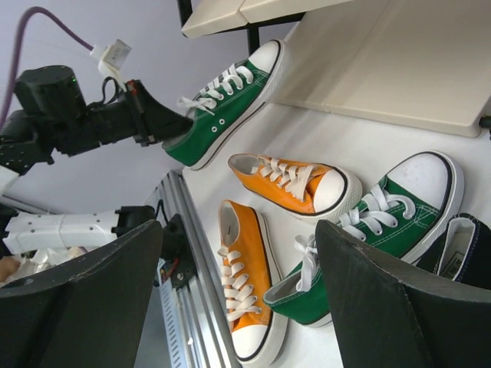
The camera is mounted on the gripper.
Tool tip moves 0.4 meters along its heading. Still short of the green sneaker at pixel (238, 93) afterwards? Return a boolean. False
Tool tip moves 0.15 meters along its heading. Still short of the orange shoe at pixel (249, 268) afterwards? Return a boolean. False
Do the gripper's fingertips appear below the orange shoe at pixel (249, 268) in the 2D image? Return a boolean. False
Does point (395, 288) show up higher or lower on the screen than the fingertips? Lower
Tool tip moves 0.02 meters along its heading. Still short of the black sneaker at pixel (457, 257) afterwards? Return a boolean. True
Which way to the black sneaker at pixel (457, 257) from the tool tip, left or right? Right
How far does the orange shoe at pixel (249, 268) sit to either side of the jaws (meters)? 0.010 meters to the right
